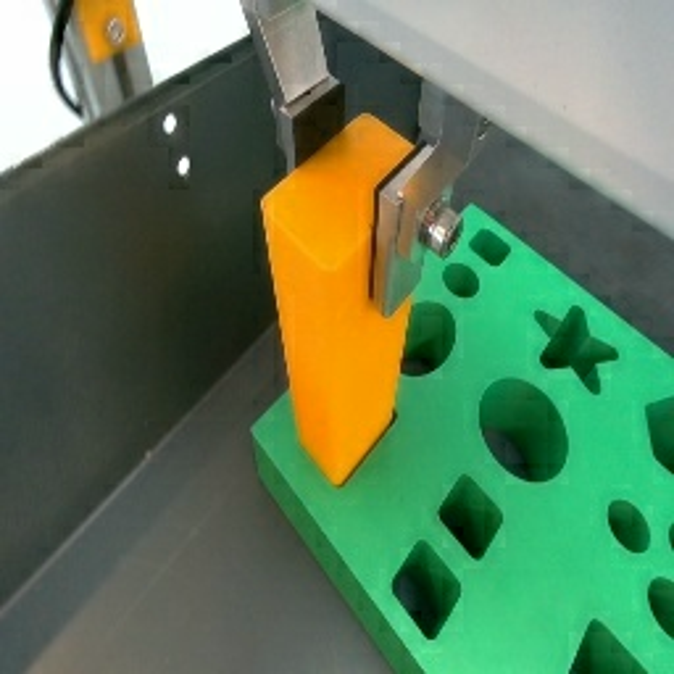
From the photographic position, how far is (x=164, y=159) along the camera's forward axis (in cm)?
23.8

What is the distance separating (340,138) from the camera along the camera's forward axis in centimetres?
13.8

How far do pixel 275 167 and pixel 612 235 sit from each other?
275mm

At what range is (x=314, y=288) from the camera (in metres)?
0.126

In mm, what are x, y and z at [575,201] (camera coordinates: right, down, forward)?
(207, -86, 344)

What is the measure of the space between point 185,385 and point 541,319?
10.23 inches

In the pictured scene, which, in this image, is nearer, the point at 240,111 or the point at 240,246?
the point at 240,111

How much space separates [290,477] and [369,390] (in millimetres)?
73

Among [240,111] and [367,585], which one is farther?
[240,111]

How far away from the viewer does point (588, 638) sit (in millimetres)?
215

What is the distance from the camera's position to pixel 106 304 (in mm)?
239

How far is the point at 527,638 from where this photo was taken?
197 millimetres

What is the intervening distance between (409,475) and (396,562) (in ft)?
0.122

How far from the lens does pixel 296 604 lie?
0.799 feet

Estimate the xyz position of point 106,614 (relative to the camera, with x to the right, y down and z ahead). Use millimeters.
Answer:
(-129, 121, 236)

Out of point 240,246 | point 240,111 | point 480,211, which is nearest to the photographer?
point 240,111

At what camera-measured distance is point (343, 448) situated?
0.196 m

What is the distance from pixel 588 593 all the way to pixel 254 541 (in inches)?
7.36

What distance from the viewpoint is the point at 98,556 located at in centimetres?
25.0

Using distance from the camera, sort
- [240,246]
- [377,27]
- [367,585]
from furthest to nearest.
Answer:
[240,246] > [367,585] > [377,27]

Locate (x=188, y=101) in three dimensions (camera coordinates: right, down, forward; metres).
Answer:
(-0.083, -0.103, 0.239)

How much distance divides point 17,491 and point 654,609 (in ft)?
1.173

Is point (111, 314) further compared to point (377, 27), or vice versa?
point (111, 314)
